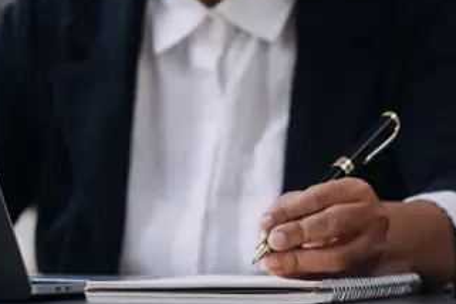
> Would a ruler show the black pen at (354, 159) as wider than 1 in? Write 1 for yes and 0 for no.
0
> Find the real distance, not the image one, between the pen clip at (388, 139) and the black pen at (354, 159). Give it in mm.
They're about 28 mm apart.
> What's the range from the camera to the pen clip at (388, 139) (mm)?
The depth is 1341 mm.
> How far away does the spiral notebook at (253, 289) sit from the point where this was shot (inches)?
It's about 43.0 in away.
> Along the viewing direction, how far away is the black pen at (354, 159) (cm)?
Close to 133.6 cm.
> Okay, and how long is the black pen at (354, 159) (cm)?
I make the black pen at (354, 159) about 14.2 cm.
